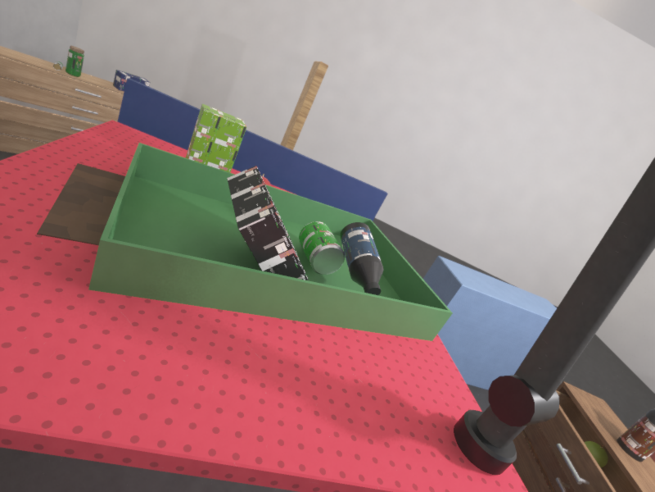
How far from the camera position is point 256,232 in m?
0.52

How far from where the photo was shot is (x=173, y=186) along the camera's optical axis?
807 mm

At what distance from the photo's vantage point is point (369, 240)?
0.73m

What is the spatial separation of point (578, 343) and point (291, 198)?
0.66m

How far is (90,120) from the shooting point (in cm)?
209.2

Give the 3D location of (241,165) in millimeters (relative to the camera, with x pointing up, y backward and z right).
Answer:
(265, -1192, -282)

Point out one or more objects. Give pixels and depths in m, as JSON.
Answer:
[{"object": "can", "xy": [321, 248], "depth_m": 0.726}, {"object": "bottle", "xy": [362, 257], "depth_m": 0.690}, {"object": "box", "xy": [263, 225], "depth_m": 0.516}]

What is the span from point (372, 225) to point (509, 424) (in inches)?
24.45

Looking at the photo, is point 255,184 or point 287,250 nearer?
point 287,250

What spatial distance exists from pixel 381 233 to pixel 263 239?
1.614 feet

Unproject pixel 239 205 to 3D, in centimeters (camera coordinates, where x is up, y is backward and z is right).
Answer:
(6.3, -56.1, -13.6)

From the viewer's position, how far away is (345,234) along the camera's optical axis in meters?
0.75

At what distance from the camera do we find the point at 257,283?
52.7 centimetres

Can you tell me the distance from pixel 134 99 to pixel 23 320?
89.3 cm

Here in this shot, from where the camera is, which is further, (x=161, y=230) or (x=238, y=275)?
(x=161, y=230)

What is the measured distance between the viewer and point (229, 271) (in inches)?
19.78

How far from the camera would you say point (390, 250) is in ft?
2.98

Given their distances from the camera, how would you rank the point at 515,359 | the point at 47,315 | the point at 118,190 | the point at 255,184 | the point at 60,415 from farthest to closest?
the point at 515,359 → the point at 118,190 → the point at 255,184 → the point at 47,315 → the point at 60,415
